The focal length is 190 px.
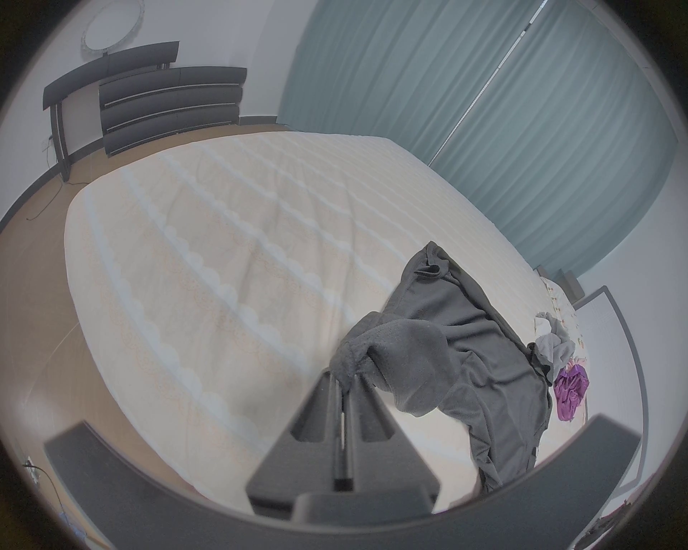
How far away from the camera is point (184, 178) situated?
0.212 metres

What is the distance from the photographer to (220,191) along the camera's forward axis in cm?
22.7

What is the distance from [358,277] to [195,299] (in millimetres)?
185

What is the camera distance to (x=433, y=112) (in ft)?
3.290

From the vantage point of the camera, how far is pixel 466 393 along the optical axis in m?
0.178

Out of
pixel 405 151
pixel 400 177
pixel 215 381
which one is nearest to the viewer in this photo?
pixel 215 381

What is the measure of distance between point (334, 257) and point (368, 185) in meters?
0.273

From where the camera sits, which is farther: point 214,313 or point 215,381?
point 214,313

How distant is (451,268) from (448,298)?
3.16 inches

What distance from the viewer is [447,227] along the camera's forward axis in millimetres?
486

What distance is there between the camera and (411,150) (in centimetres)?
125.8

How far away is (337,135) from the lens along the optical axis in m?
0.625

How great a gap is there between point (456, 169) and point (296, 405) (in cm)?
164.4

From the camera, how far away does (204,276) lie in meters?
0.158

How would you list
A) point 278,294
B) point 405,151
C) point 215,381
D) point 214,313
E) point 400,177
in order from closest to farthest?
point 215,381, point 214,313, point 278,294, point 400,177, point 405,151

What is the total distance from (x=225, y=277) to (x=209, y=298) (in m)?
0.028

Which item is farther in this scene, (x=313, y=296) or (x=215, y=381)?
(x=313, y=296)

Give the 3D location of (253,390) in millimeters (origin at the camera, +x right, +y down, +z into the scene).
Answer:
(-73, 94, 127)

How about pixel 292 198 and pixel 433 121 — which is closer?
pixel 292 198

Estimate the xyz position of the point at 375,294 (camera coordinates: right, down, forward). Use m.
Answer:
(0.042, 0.026, 0.237)

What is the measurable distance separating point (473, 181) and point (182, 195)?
165.1 cm

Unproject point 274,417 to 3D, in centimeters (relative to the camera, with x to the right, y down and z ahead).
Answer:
(-5.5, 11.5, 12.2)

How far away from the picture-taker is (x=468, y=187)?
1191mm
